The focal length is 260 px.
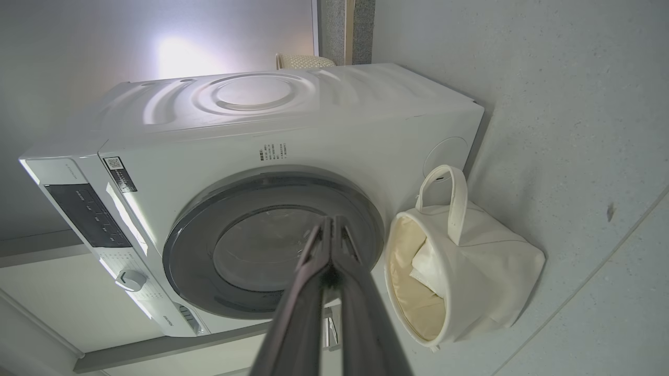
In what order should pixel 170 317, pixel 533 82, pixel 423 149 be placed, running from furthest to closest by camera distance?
pixel 170 317
pixel 423 149
pixel 533 82

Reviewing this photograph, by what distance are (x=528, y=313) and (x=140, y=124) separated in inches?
30.26

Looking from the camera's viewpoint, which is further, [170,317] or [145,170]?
[170,317]

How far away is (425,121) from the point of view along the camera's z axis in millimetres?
478

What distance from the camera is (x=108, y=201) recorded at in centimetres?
42.0

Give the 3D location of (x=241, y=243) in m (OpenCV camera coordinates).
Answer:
(-0.203, 0.125, 0.573)

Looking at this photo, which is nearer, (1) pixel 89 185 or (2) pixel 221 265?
(1) pixel 89 185

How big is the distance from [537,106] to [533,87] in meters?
0.030

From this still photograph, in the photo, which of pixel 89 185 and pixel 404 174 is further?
pixel 404 174

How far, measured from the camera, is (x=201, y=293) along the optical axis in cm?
56.9

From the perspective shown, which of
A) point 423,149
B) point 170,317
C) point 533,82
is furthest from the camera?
point 170,317

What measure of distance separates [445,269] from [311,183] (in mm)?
257

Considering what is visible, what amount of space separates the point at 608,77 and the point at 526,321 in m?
0.415

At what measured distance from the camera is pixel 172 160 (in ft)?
1.375

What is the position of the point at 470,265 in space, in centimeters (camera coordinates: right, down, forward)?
(21.8, 12.4, 40.1)

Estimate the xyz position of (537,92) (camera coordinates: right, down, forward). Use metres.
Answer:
(0.319, -0.147, 0.388)

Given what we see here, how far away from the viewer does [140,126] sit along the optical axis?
1.435 feet

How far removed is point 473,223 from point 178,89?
0.688 m

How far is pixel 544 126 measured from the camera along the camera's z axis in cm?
38.6

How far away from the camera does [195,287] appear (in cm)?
55.3

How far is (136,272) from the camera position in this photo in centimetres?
51.2

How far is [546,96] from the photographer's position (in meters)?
0.376

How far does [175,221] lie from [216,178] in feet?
0.397
